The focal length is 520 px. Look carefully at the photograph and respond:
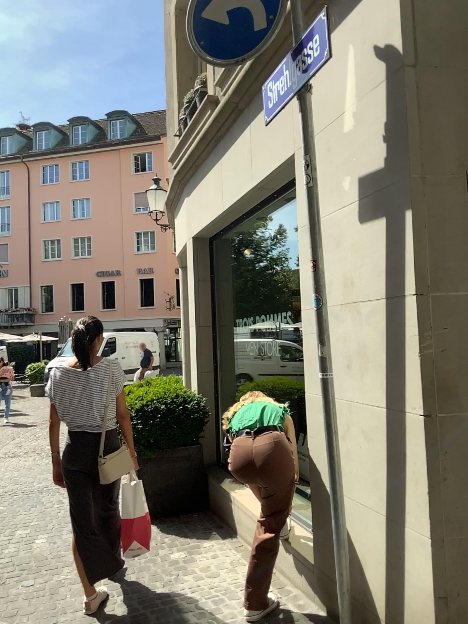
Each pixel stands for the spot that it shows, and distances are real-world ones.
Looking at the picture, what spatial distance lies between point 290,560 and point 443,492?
1.55m

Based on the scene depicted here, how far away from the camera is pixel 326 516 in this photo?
267cm

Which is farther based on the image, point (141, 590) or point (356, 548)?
point (141, 590)

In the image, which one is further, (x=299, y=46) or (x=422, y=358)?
(x=299, y=46)

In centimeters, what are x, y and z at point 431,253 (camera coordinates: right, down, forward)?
(76, -22, 200)

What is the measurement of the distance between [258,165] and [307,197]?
4.06ft

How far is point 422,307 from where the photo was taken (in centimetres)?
201

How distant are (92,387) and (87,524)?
2.58 ft

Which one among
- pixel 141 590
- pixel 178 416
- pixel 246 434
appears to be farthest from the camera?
pixel 178 416

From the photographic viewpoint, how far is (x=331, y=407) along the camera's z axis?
102 inches

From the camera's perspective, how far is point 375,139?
2.23 metres

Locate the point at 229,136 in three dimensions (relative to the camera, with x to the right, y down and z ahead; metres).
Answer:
(-0.04, -1.33, 3.96)

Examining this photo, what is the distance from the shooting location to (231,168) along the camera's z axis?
3.95 metres

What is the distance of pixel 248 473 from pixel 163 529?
1950 mm

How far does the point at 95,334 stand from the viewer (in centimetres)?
311

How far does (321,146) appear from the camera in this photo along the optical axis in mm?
2471

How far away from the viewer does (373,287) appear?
224 cm

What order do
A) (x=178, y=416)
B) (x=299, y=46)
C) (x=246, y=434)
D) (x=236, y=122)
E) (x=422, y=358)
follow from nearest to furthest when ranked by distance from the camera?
(x=422, y=358)
(x=299, y=46)
(x=246, y=434)
(x=236, y=122)
(x=178, y=416)

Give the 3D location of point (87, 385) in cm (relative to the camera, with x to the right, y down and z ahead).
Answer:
(-88, 45, 308)

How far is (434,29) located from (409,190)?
67 cm

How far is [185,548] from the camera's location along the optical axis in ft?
12.3

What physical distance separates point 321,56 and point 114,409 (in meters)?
2.22

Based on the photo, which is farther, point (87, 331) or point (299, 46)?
point (87, 331)
